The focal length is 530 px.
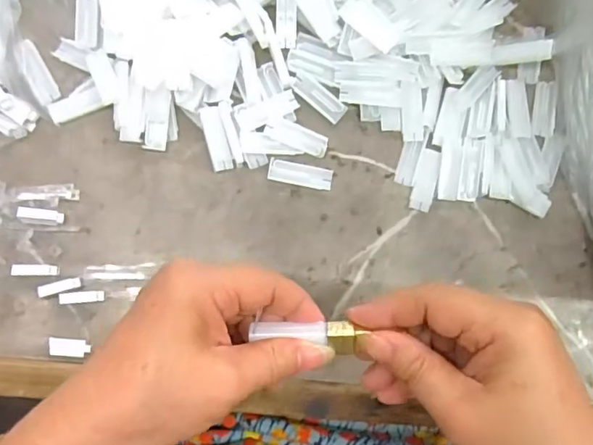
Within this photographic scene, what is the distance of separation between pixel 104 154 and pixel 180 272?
157 mm

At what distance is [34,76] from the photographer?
13.67 inches

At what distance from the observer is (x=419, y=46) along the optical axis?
0.350 m

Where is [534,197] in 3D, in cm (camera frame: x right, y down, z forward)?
(15.7, -1.6, 35.0)

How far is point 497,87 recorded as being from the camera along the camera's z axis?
14.10 inches

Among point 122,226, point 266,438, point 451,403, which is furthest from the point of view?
point 266,438

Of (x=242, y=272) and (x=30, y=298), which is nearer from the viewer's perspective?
(x=242, y=272)

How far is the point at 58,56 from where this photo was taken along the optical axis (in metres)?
0.356

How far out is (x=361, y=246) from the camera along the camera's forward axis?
348 millimetres

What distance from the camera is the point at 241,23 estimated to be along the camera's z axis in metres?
0.350

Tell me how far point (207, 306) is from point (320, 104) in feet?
0.597

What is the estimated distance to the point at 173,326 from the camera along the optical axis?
217 mm

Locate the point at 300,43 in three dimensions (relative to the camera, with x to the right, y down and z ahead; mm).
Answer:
(3, -122, 363)

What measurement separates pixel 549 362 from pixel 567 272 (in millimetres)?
159

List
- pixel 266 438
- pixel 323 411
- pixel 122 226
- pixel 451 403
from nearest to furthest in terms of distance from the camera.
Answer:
pixel 451 403 < pixel 323 411 < pixel 122 226 < pixel 266 438

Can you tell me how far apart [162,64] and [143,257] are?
0.401 feet

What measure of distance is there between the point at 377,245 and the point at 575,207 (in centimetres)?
13.6

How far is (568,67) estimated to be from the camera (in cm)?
35.0

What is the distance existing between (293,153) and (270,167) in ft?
0.059

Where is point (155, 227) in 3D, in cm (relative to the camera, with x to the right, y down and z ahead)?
(-9.1, 0.3, 34.4)

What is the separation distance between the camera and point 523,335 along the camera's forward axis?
217 mm

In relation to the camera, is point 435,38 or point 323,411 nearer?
point 323,411

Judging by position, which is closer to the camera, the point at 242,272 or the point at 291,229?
the point at 242,272
